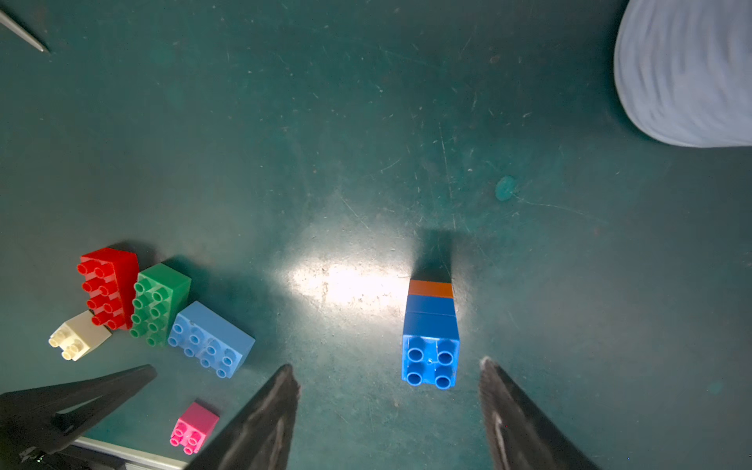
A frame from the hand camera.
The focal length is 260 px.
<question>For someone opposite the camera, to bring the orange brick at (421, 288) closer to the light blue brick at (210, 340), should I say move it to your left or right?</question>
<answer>right</answer>
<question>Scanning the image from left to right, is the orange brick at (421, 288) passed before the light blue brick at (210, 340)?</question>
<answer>no</answer>
